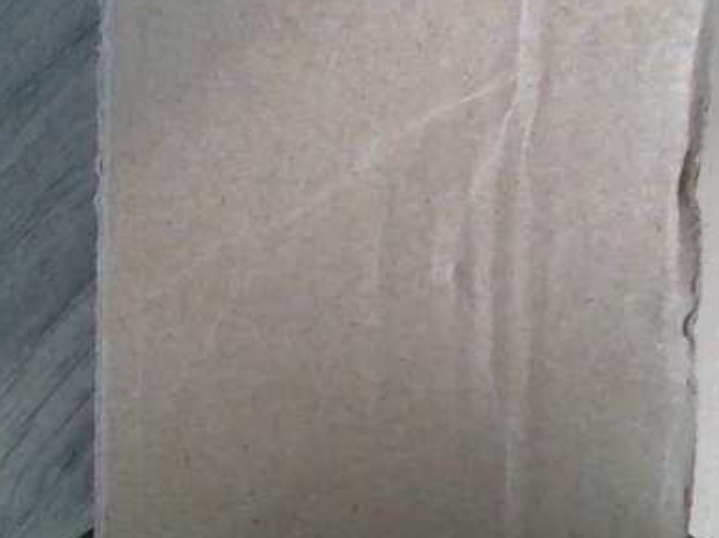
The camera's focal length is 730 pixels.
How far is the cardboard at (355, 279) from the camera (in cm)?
6.9
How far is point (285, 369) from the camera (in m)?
0.070
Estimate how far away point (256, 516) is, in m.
0.070
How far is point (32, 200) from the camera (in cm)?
25.3
